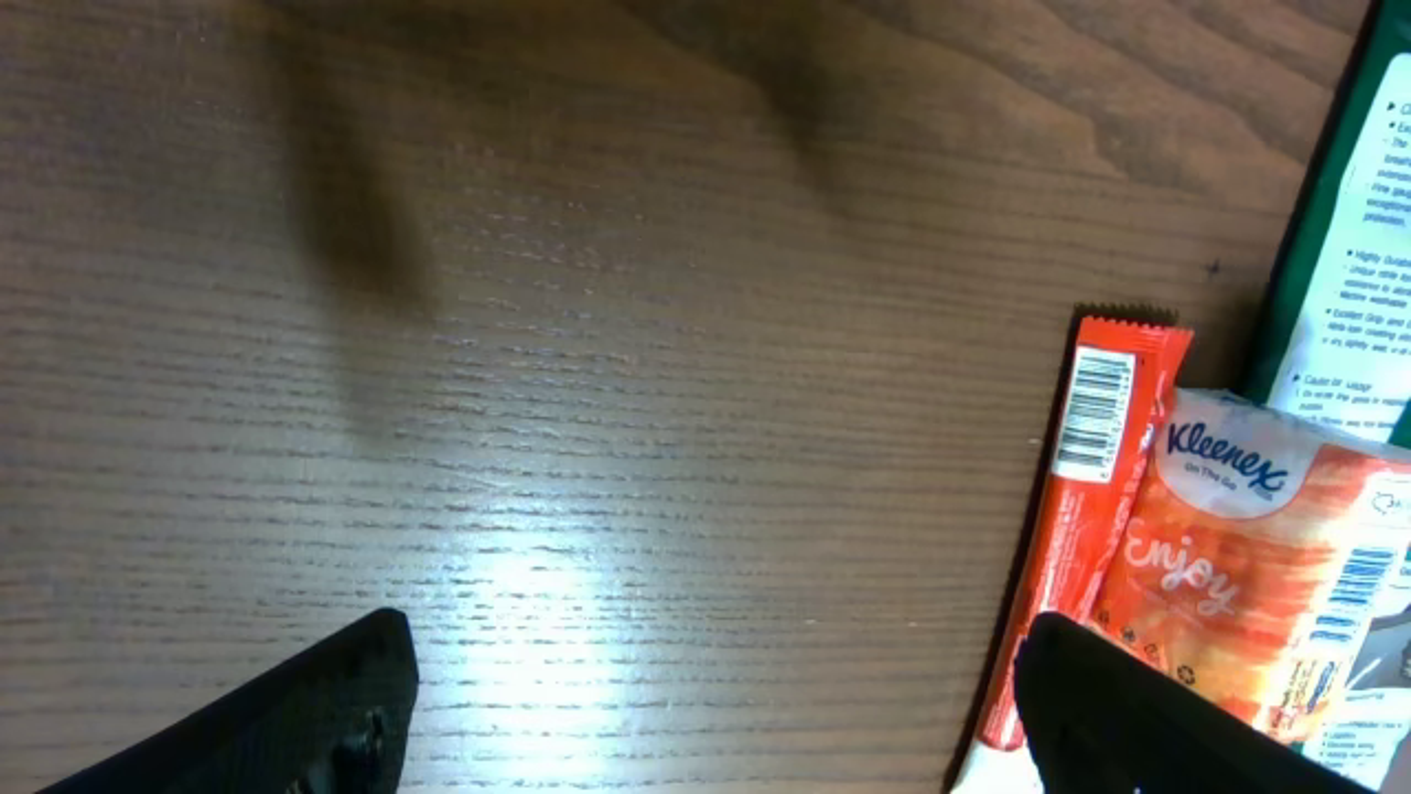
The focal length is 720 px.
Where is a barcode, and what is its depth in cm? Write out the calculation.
Pixel: (1099, 387)
Edges: (1082, 478), (1107, 351)
Size in pixels = √((1107 − 1082)² + (478 − 351)²) = 129 px
Physical size ≈ 3.3 cm
Depth = focal length × physical size ÷ size in pixels = 720 × 3.3 ÷ 129 = 18.4 cm
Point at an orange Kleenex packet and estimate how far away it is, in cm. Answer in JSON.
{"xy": [1262, 554], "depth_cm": 16.7}
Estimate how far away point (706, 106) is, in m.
0.139
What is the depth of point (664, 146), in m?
0.139
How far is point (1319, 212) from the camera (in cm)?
18.3
